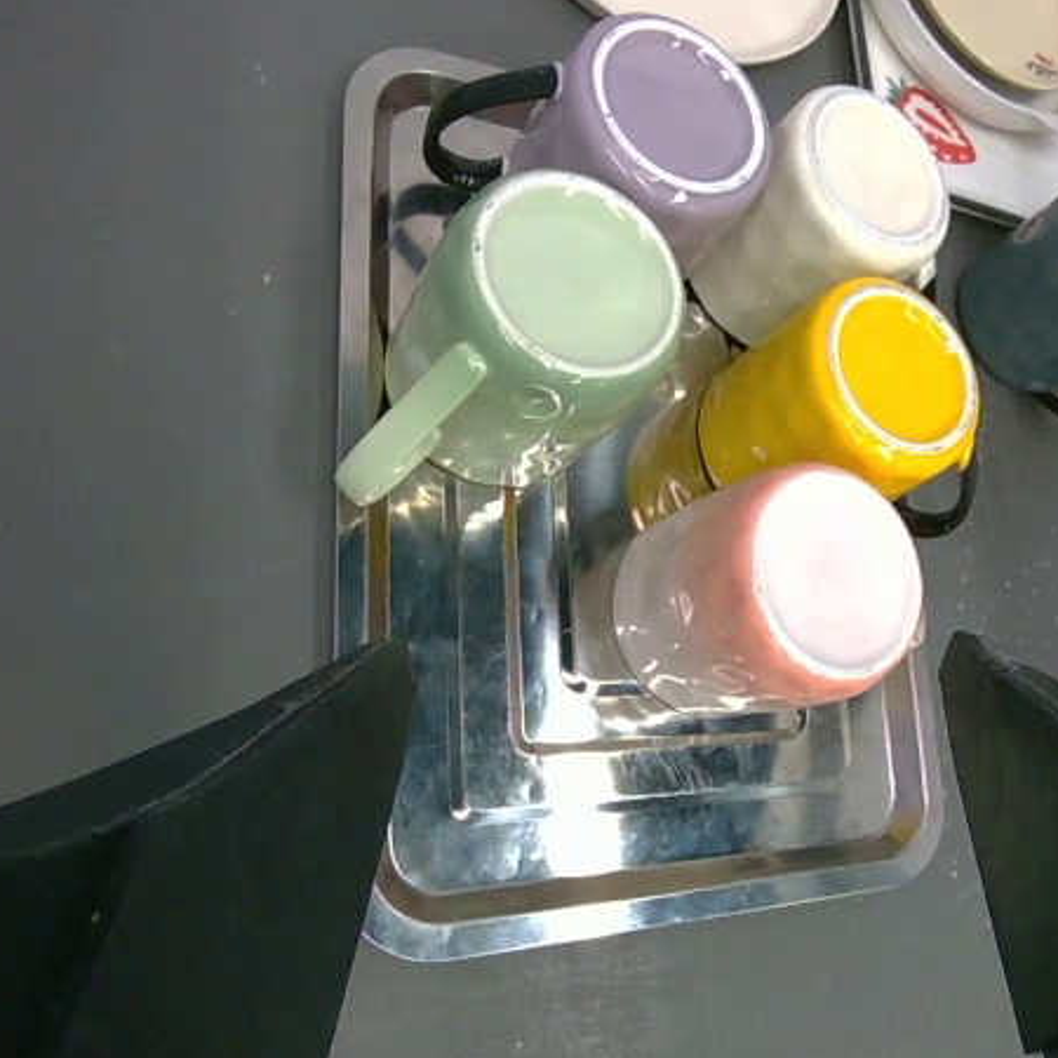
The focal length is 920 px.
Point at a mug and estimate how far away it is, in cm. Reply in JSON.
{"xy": [539, 330], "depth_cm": 27.6}
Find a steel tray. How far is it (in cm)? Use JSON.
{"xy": [570, 809], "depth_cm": 34.0}
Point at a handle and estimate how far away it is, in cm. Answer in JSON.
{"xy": [398, 445], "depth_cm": 28.6}
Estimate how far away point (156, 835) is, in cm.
7.8
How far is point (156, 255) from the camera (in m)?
0.318
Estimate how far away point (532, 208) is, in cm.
28.5
